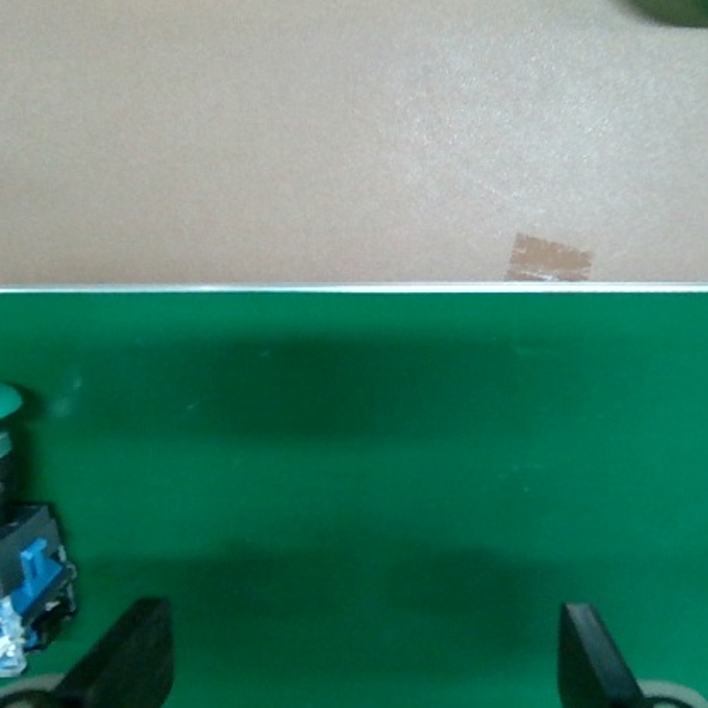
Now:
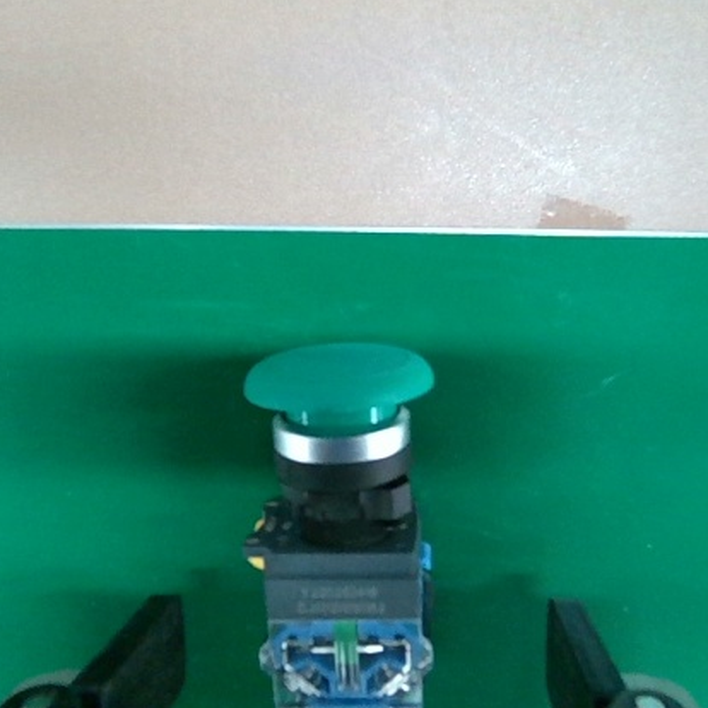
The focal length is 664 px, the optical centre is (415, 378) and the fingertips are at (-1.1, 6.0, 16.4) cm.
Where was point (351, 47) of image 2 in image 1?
[342, 107]
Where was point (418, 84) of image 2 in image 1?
[402, 139]
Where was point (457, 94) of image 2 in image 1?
[436, 147]
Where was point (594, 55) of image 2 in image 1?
[557, 110]
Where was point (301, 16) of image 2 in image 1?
[299, 81]
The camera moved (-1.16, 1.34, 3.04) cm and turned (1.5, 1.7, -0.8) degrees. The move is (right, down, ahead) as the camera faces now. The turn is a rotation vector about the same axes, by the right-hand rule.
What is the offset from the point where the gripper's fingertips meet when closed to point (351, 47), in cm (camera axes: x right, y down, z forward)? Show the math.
In image 1: (342, 107)
Lens distortion: small
Without the rotation = (342, 107) rotated by (-1.5, -1.7, 0.8) degrees = (326, 125)
Disparity in y = 125 − 47 = 78 px
Pixels from centre = 125 − 378 = -253 px
Depth = (focal length × move down − pixels from centre × move ahead) / disparity = (664 × 1.34 − (-253) × 3.04) / 78 = (889.76 − (-769.12)) / 78 = 1658.88 / 78 = 21.3 cm
Right of the camera = (x − centre x) × depth / focal length = (351 − 415) × 21.3 / 664 = -2.1 cm
Down from the camera = (y − centre y) × depth / focal length = (47 − 378) × 21.3 / 664 = -10.6 cm
Offset = (right, down, depth) − fingertips = (-2.1, -10.6, 21.3) − (-1.1, 6.0, 16.4) = (-1.0, -16.6, 4.9) cm
Would the fingertips close on that exact spot? no
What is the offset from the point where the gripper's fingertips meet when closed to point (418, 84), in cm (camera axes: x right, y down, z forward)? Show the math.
In image 1: (402, 139)
Lens distortion: small
Without the rotation = (402, 139) rotated by (-1.5, -1.7, 0.8) degrees = (386, 158)
Disparity in y = 158 − 84 = 74 px
Pixels from centre = 158 − 378 = -220 px
Depth = (focal length × move down − pixels from centre × move ahead) / disparity = (664 × 1.34 − (-220) × 3.04) / 74 = (889.76 − (-668.8)) / 74 = 1558.56 / 74 = 21.1 cm
Right of the camera = (x − centre x) × depth / focal length = (418 − 415) × 21.1 / 664 = 0.1 cm
Down from the camera = (y − centre y) × depth / focal length = (84 − 378) × 21.1 / 664 = -9.3 cm
Offset = (right, down, depth) − fingertips = (0.1, -9.3, 21.1) − (-1.1, 6.0, 16.4) = (1.2, -15.3, 4.7) cm
Would the fingertips close on that exact spot? no
